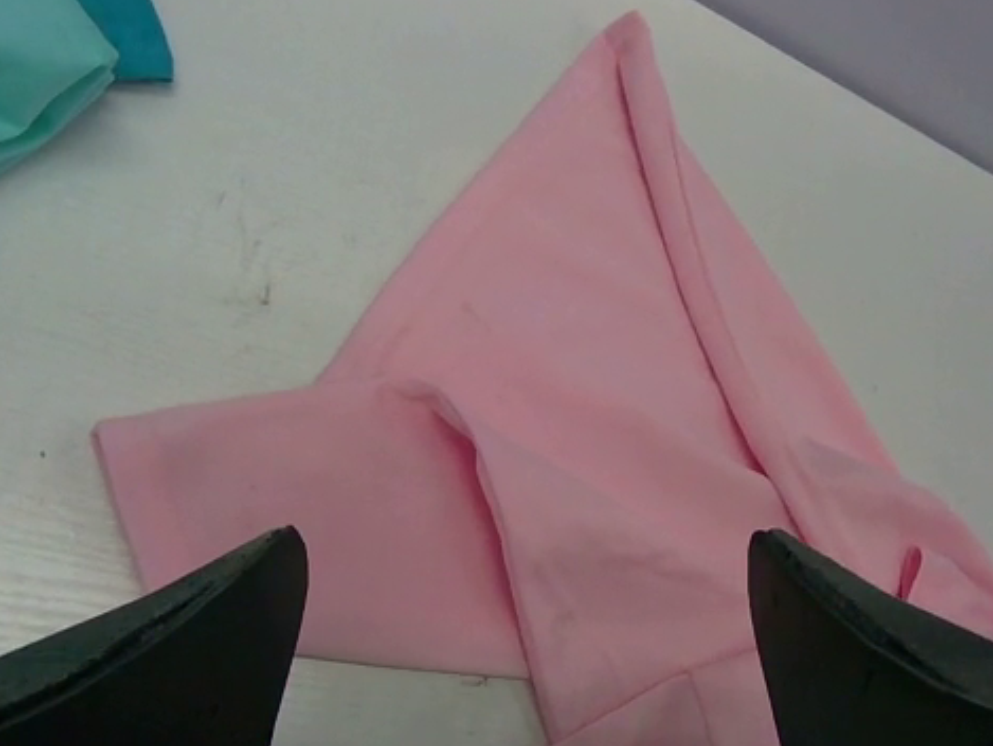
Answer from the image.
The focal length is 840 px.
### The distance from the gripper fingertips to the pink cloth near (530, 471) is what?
0.204 m.

